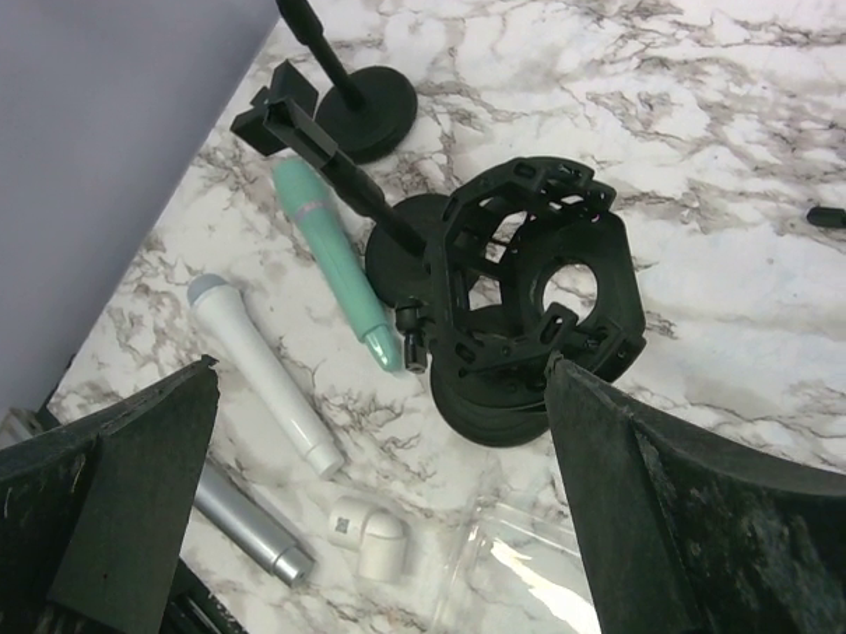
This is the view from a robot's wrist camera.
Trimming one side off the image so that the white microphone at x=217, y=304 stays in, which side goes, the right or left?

right

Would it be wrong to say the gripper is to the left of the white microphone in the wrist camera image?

yes

